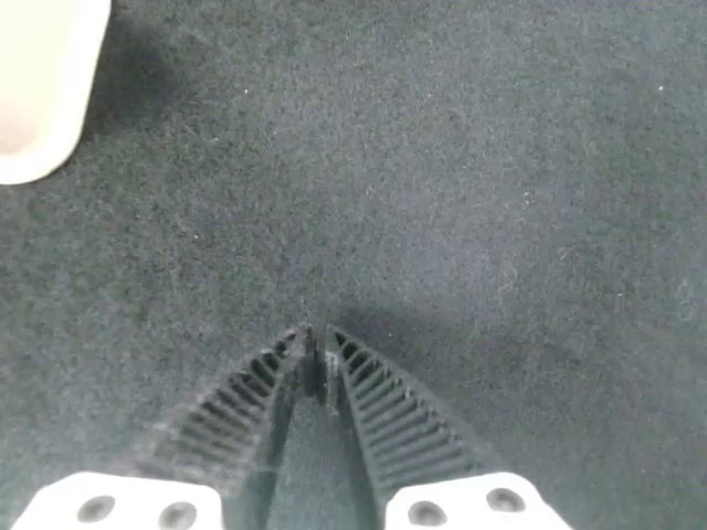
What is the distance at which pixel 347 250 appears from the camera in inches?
5.62

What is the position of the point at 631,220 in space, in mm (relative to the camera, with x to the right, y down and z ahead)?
(86, -15, 162)

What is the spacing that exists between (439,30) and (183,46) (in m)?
0.076

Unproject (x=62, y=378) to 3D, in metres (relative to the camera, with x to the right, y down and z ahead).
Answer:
(-0.077, 0.029, 0.127)

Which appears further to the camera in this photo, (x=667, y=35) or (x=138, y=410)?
(x=667, y=35)

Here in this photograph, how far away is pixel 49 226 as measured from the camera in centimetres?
12.8

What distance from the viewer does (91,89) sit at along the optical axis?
0.134m

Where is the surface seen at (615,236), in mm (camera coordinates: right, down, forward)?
(80, -9, 160)

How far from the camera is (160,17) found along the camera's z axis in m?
0.141

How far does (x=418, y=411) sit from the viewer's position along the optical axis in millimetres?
97

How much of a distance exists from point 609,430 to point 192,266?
0.132 meters

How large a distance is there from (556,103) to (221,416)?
0.136 meters

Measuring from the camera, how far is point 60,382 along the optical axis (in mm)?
127

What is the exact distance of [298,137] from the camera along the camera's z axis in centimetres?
14.3

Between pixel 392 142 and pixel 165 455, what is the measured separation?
0.103m

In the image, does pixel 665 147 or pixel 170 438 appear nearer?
pixel 170 438

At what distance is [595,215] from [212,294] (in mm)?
120

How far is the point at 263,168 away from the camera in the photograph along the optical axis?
0.461 feet

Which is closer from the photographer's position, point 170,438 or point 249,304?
point 170,438

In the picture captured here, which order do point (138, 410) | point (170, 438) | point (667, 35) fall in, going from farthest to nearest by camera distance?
point (667, 35) > point (138, 410) > point (170, 438)

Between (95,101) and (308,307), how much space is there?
8.0 centimetres

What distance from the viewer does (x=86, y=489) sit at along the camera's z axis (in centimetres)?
7.2

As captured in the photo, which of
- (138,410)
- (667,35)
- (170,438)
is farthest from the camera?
(667,35)
